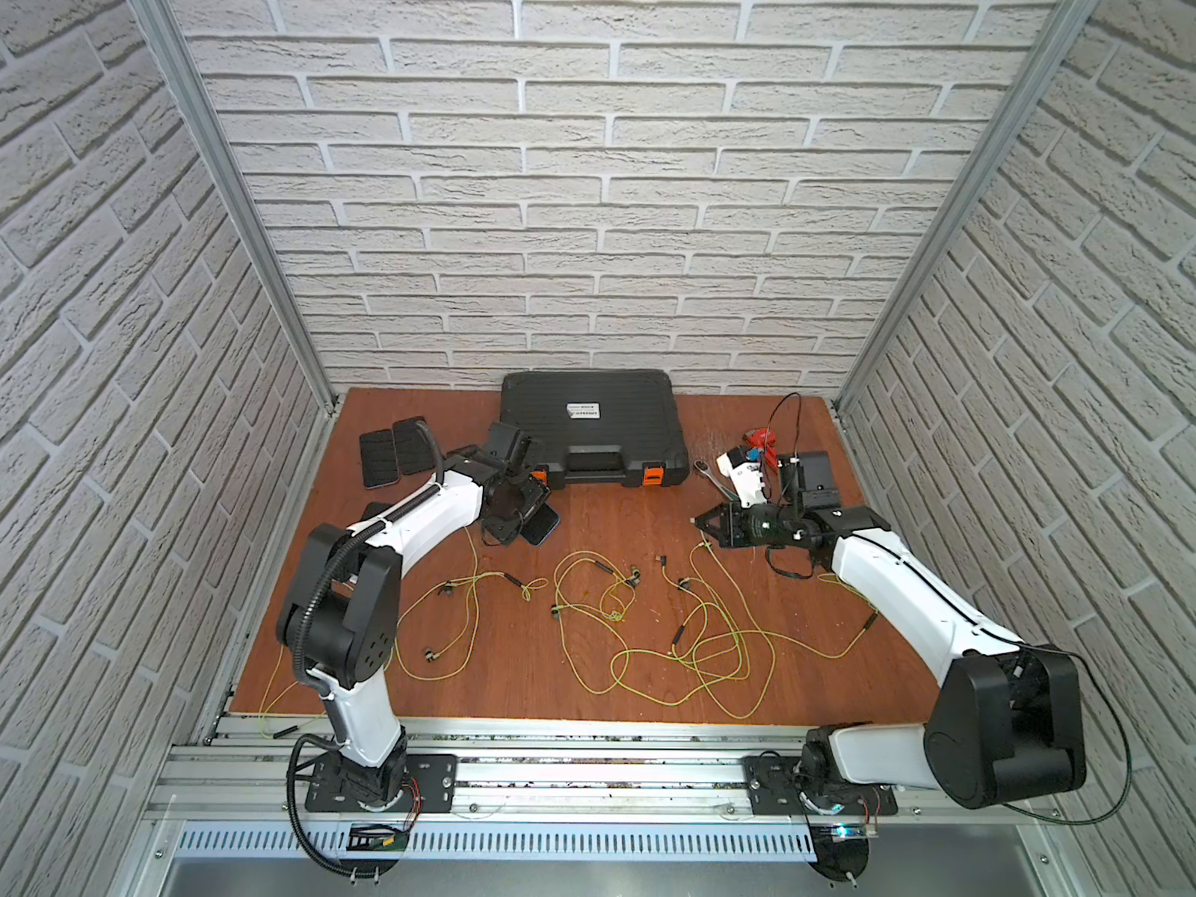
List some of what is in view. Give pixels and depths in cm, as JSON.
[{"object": "purple-edged smartphone", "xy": [378, 460], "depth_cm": 111.2}, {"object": "black plastic tool case", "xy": [602, 426], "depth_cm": 110.7}]
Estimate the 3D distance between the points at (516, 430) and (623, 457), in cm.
34.1
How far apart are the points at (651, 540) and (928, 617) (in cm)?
54.9
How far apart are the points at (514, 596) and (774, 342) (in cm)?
76.1
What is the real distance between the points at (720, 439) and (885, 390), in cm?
35.0
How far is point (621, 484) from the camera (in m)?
1.075
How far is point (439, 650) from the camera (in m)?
0.873
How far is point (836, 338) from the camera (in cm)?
115.0
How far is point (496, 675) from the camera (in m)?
0.854
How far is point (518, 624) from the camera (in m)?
0.906
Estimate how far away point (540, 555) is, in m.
0.991
